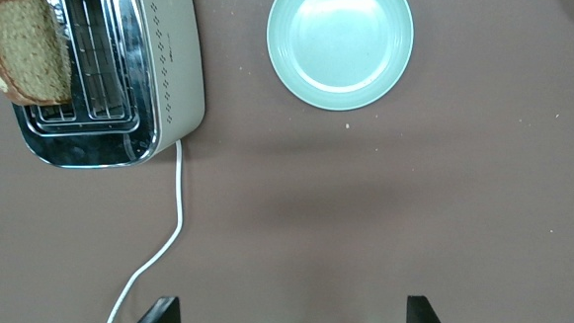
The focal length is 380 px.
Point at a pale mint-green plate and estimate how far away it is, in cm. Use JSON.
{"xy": [339, 34], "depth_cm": 53.5}
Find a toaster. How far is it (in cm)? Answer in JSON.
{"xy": [169, 45], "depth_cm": 43.2}
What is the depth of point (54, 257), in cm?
65.3
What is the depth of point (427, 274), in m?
0.654
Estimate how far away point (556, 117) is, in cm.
57.2
